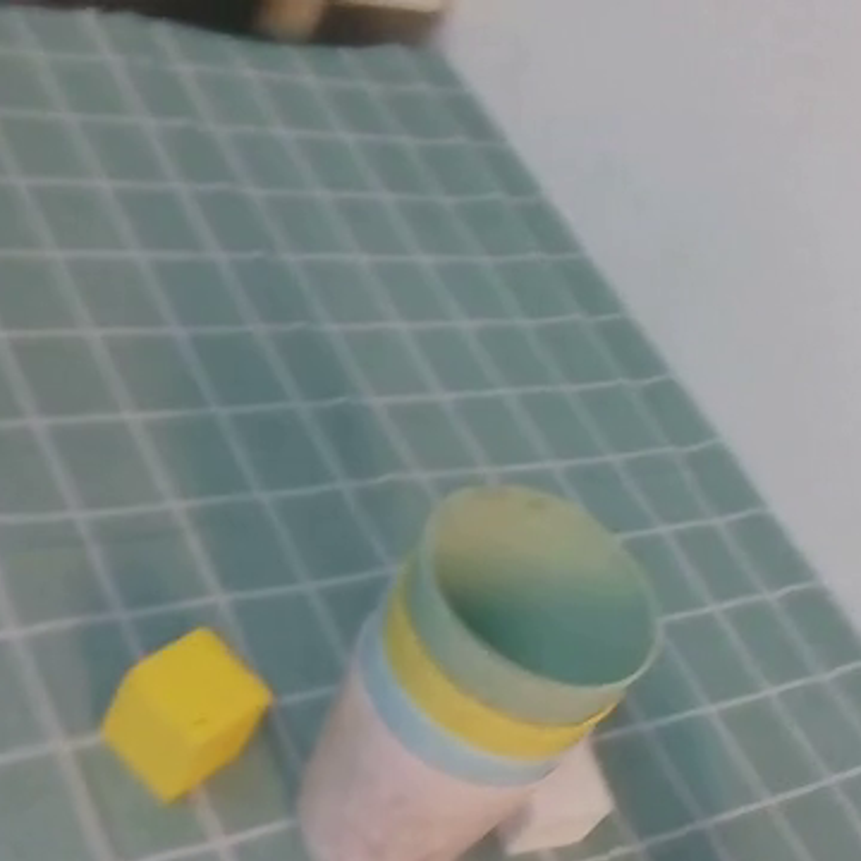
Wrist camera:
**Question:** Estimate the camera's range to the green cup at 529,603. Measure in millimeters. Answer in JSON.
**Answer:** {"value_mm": 454}

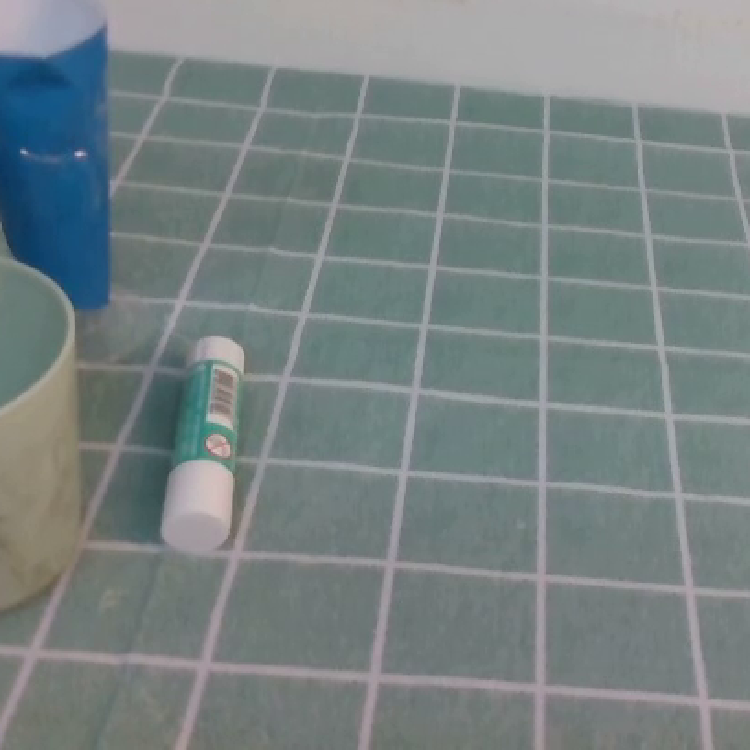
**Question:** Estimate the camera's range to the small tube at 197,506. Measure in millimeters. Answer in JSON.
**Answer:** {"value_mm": 330}

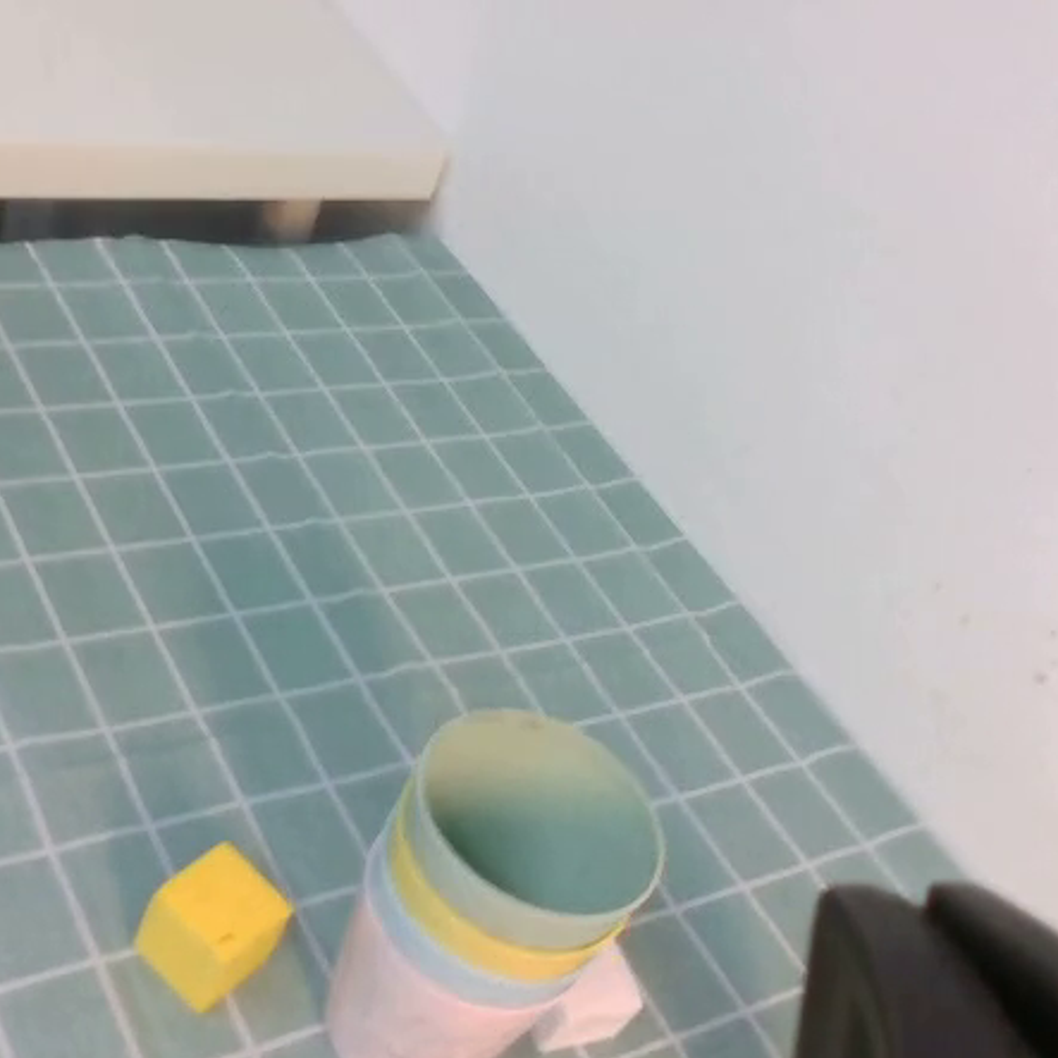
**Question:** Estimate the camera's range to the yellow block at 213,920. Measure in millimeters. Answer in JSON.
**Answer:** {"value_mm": 471}

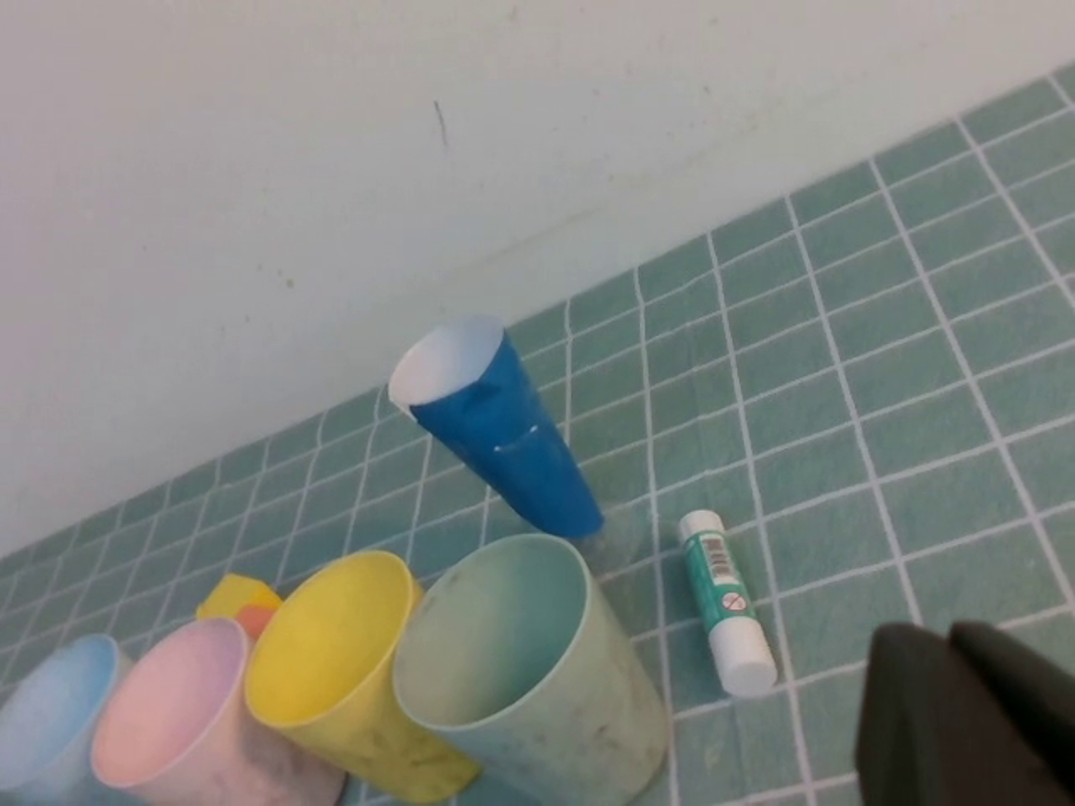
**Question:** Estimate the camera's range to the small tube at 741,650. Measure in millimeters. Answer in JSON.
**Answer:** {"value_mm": 356}

